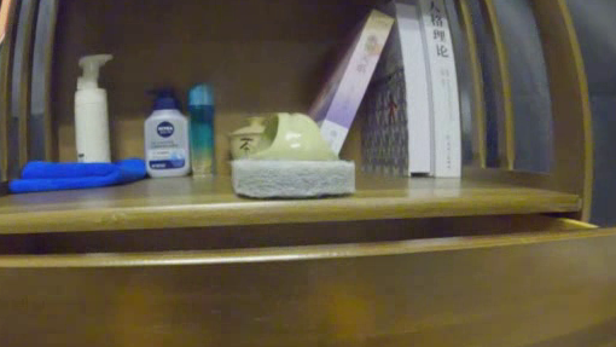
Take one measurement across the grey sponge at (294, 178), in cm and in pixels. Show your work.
Actual size ≈ 7.3 cm
Edges: (232, 178), (354, 178)
Size in the image = 354 − 232 = 122 px
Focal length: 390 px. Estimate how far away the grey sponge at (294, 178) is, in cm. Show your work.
Depth = focal length × actual size / size in the image = 390 × 7.3 / 122 = 23.3 cm
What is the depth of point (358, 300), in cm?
13.8
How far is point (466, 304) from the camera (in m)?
0.14
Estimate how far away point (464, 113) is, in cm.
38.4
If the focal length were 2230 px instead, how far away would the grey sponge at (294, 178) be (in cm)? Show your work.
Depth = focal length × actual size / size in the image = 2230 × 7.3 / 122 = 133.4 cm
